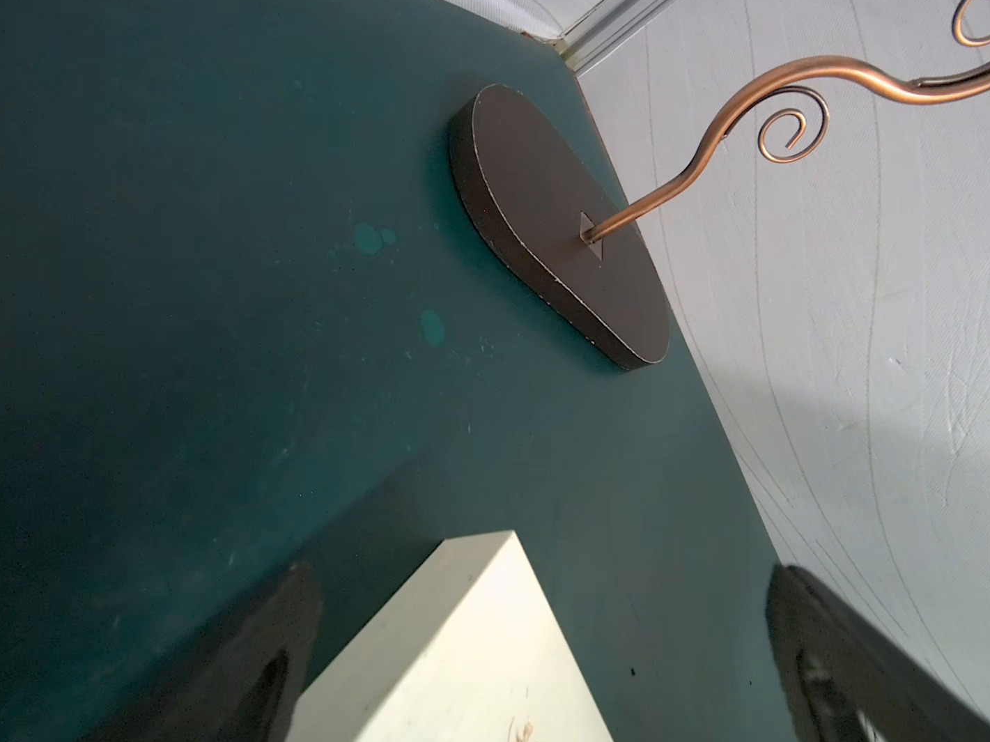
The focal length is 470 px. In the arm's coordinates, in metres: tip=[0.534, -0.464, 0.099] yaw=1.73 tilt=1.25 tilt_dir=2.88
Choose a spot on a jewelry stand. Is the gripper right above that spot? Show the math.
Jewelry stand: at (555, 228)
Spot straight below the gripper: (343, 616)
Gap right in the image: about 0.074 m
Gap up in the image: about 0.189 m
Image right, in the arm's axes = (cos(yaw), sin(yaw)) = (cos(1.73), sin(1.73)) = (-0.159, 0.987)
Image up, in the arm's axes = (-sin(yaw), cos(yaw)) = (-0.987, -0.159)
Move = gap right * image right + gap up * image up = 0.074 * (-0.159, 0.987) + 0.189 * (-0.987, -0.159) = (-0.198, 0.043) m
Goal = tip + move = (0.534, -0.464) + (-0.198, 0.043) = (0.336, -0.421) m
Distance to move = sqrt((-0.198)^2 + 0.043^2) = 0.203 m
Lined up (within 0.02 m)? 0.203 >= 0.02, so no
